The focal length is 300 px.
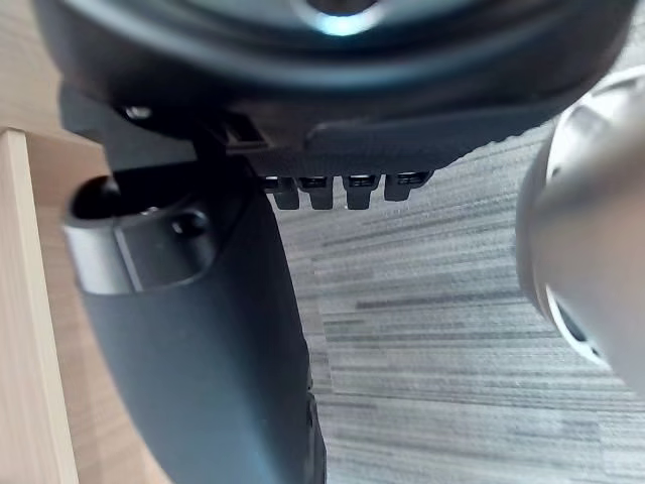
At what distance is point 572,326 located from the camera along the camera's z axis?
0.188 meters

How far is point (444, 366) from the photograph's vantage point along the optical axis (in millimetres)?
584

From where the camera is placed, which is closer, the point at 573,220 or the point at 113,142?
the point at 113,142

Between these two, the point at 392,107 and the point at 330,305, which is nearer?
the point at 392,107

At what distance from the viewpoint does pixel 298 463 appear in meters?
0.078

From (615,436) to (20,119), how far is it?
36.68 inches

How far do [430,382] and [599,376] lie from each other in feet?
0.871

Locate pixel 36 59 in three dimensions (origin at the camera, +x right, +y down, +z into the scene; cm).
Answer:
(-27.7, -17.6, 27.9)

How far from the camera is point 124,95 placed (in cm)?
4.5

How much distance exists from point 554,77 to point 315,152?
4.3 centimetres

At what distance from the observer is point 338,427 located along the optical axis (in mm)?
691

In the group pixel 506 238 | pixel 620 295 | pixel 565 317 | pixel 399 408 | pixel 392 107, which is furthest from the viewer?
pixel 399 408

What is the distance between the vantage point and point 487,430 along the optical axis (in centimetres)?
55.5

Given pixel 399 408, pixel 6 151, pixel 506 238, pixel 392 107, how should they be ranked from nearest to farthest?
1. pixel 392 107
2. pixel 6 151
3. pixel 506 238
4. pixel 399 408

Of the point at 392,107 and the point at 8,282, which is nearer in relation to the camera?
the point at 392,107

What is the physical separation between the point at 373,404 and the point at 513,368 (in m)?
0.286

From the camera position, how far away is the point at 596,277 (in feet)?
0.493

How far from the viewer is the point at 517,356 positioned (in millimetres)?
530

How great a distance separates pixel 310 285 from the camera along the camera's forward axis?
71.0cm

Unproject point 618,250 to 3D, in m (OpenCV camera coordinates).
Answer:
(0.131, 0.002, 0.137)

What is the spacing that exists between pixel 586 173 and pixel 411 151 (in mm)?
155

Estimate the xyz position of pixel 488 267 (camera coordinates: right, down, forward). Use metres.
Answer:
(0.283, 0.039, 0.543)

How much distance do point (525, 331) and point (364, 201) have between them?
525mm
